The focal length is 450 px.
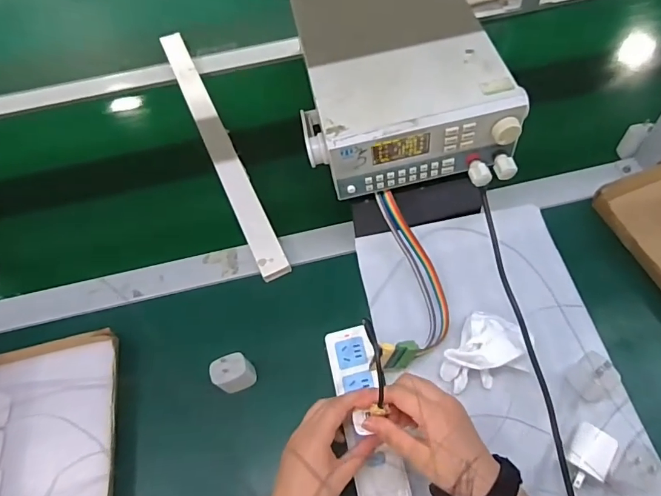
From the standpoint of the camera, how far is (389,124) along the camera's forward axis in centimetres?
45.7

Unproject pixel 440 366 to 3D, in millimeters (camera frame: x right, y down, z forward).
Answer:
(130, 138, 517)

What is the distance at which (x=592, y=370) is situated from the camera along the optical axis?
0.454 metres

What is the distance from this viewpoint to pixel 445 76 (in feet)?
1.570

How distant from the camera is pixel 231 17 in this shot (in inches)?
46.18

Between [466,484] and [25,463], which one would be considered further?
[25,463]

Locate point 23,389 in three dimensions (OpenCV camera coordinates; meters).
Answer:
(-0.372, 0.172, 0.577)

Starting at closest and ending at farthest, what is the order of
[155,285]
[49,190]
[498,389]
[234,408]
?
[498,389] < [234,408] < [155,285] < [49,190]

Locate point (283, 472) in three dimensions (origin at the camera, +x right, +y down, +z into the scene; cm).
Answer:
(-4.4, 21.3, 43.0)

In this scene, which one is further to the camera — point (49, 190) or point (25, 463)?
point (49, 190)

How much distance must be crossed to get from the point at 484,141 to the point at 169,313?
43.2 cm

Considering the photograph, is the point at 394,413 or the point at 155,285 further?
the point at 155,285

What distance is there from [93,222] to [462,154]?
54.2 cm

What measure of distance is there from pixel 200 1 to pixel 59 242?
0.769m

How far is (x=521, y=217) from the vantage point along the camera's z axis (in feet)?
1.973

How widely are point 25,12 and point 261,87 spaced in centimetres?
72.5

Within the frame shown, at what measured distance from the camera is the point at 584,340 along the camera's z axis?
50.7 centimetres

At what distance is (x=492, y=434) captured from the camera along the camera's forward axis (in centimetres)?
48.5

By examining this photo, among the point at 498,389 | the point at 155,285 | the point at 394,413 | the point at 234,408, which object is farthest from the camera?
the point at 155,285

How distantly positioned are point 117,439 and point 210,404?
10.5 centimetres

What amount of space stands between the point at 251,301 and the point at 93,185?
597 millimetres

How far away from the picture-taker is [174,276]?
2.124 ft

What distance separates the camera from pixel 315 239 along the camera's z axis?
0.631m
